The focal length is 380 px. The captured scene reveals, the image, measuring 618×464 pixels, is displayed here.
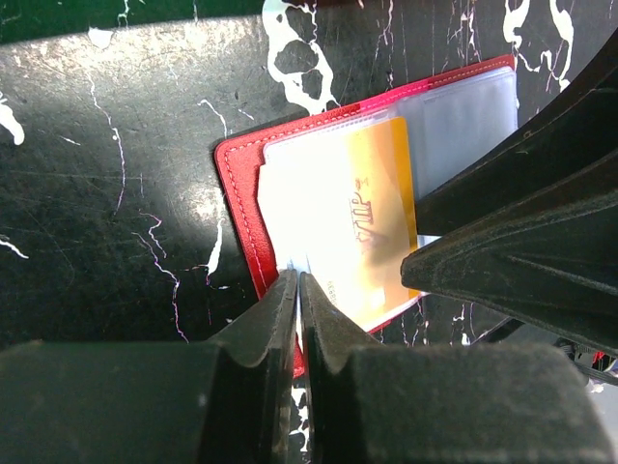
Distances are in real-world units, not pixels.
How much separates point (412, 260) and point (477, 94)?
0.097 meters

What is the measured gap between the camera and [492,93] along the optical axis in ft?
0.611

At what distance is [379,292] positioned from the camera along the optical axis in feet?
0.560

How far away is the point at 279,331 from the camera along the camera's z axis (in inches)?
3.65

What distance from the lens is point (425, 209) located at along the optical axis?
0.166 metres

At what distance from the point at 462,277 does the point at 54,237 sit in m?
0.133

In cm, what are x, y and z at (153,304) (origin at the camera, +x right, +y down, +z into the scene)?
(-5.1, 2.4, 12.9)

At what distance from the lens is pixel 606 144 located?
0.429 ft

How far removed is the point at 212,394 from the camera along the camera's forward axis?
4.1 cm

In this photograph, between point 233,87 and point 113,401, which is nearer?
point 113,401

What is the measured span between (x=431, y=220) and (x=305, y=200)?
61mm

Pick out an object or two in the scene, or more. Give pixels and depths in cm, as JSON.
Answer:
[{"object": "desk", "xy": [116, 174], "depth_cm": 11.3}]

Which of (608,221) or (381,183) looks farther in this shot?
(381,183)

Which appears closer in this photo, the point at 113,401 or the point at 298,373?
the point at 113,401

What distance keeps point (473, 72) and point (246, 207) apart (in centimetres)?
12.9

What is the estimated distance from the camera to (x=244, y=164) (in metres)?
0.131

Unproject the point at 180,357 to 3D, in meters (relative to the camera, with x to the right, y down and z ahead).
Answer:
(-0.011, 0.011, 0.034)

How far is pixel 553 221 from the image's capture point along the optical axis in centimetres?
10.9
